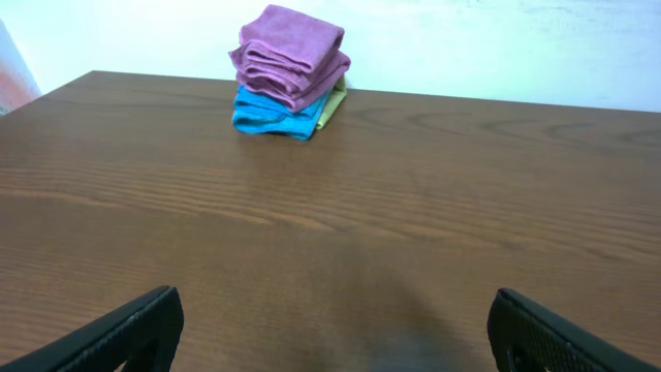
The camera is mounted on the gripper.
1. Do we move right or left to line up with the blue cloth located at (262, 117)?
Left.
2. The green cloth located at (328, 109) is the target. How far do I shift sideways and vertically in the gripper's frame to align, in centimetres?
Left 0.7 cm and down 4.7 cm.
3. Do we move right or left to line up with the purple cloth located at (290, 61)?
Left.
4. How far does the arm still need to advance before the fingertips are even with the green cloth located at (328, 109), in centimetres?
Approx. 44.1 cm.
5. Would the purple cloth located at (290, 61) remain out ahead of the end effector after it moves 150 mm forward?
Yes.
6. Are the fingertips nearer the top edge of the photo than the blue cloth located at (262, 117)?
No.
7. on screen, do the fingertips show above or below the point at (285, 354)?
Above.
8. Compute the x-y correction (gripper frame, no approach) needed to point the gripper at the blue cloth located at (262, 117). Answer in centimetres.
Left 9.5 cm and down 4.3 cm.
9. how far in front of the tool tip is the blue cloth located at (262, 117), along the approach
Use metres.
Approx. 0.376 m.
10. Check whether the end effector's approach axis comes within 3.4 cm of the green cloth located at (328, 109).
No.
